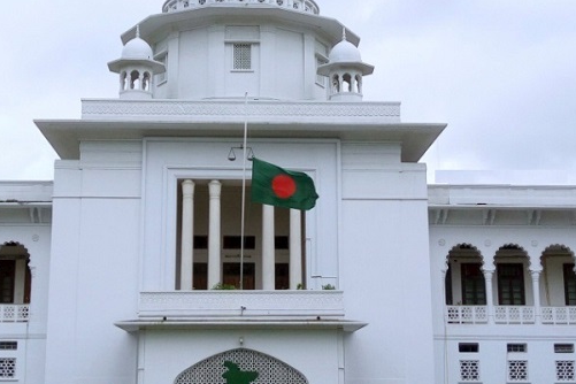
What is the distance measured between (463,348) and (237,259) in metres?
7.86

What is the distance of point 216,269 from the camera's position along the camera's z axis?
27594 mm

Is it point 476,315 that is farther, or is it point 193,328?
point 476,315

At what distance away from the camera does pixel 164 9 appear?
114 feet

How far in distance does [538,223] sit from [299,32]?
10200 millimetres

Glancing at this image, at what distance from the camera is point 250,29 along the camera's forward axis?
1286 inches

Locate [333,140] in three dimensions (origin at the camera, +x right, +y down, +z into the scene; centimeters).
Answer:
(137, -154, 2934)

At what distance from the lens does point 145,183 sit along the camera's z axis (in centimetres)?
2828

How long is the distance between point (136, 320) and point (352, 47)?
12.0 m

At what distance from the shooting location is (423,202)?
29.3 meters

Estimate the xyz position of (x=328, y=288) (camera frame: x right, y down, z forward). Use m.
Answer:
(1.10, 2.65, 26.70)

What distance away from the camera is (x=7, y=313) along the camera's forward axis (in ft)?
96.8

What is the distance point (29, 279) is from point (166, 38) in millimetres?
9698

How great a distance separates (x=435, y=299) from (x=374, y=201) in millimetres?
4387

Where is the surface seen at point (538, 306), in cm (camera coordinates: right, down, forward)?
(793, 365, 3131)

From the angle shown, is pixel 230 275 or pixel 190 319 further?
pixel 230 275

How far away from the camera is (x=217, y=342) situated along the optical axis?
2571cm

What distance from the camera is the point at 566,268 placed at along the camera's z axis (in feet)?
113

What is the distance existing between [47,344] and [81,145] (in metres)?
6.06

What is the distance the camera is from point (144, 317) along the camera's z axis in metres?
25.4
